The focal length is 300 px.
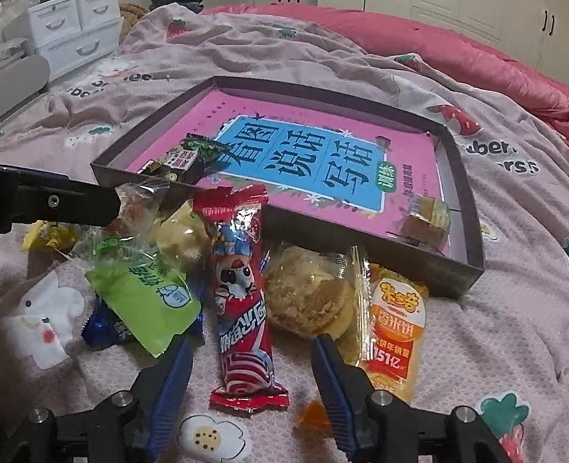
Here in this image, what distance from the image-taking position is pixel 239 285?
132 mm

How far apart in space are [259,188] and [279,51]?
1.460 ft

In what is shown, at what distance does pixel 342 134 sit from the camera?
0.307m

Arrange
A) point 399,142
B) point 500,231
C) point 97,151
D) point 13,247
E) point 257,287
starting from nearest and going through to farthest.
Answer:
point 257,287, point 13,247, point 500,231, point 97,151, point 399,142

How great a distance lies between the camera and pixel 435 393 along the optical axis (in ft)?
0.419

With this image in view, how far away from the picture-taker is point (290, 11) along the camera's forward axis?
66.1 centimetres

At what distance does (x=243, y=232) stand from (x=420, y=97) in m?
0.372

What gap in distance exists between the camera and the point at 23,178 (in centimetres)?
7.1

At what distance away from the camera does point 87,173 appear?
0.769ft

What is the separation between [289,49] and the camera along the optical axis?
18.91 inches

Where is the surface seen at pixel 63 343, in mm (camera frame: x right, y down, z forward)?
(-133, 65, 133)

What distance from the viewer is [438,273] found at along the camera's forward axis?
0.546 ft

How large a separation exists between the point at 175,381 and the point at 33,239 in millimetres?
169

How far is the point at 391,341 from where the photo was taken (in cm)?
13.2

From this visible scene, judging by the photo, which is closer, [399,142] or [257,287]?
[257,287]

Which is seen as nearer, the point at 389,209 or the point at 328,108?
the point at 389,209

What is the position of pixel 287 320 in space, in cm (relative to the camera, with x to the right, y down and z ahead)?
(0.2, 4.3, 14.0)

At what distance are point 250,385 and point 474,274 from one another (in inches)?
5.80

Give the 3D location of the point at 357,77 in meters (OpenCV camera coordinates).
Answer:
(0.120, -0.246, 0.416)

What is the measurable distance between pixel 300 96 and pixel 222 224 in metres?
0.268

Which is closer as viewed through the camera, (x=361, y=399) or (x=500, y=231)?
(x=361, y=399)

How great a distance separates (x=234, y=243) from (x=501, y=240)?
24.0 cm

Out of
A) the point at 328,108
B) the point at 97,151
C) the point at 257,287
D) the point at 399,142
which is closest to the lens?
the point at 257,287
